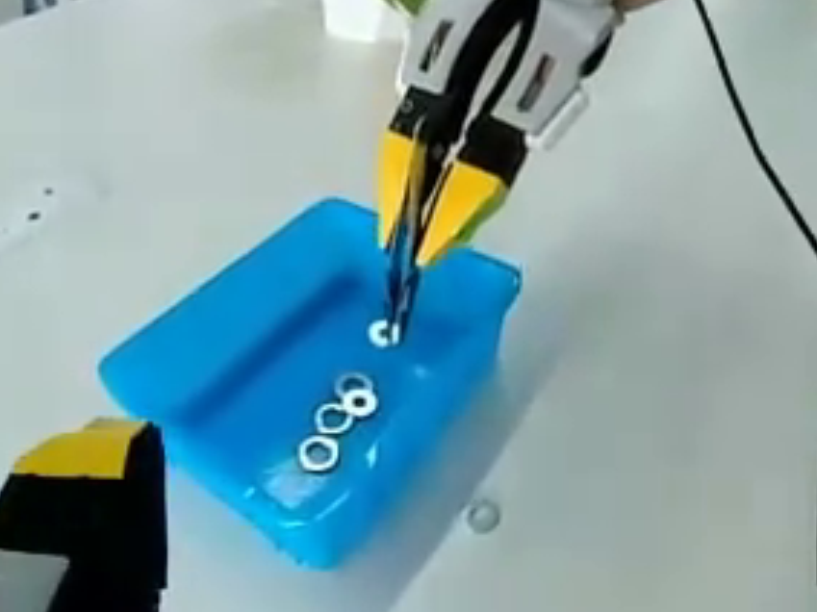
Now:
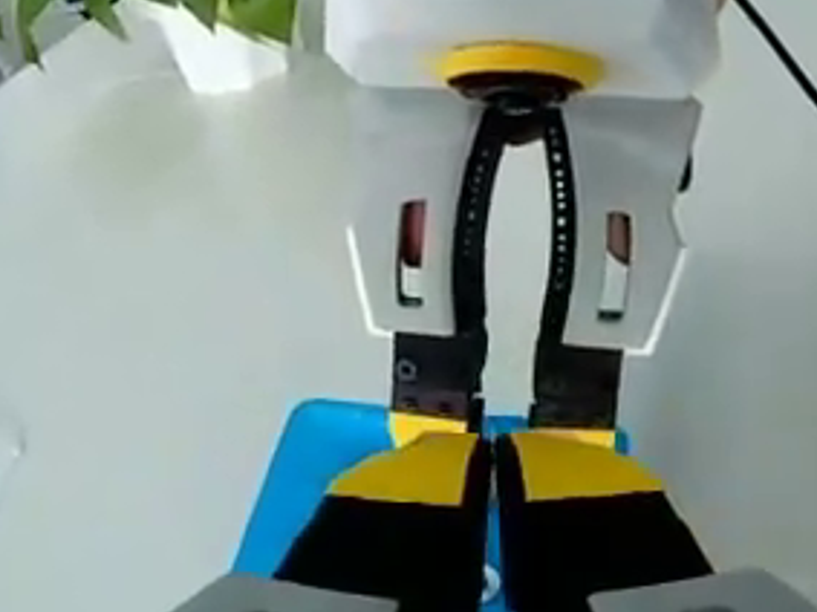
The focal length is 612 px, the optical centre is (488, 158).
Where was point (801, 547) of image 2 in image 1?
[623, 446]
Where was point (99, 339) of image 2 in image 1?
[191, 155]
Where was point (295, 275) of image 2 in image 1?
[355, 163]
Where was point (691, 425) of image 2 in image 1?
[582, 338]
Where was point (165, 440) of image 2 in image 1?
[213, 224]
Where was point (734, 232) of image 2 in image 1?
[684, 244]
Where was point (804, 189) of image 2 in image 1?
[757, 239]
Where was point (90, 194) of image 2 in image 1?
[219, 71]
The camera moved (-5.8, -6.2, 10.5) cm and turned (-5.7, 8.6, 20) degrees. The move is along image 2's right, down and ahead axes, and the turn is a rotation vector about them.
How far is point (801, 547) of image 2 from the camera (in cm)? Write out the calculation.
In image 1: (623, 446)
Lens distortion: too large to triangulate
Depth ~ 17.6 cm
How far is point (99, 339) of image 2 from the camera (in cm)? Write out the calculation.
In image 1: (191, 155)
Lens distortion: too large to triangulate
Depth ~ 30.9 cm
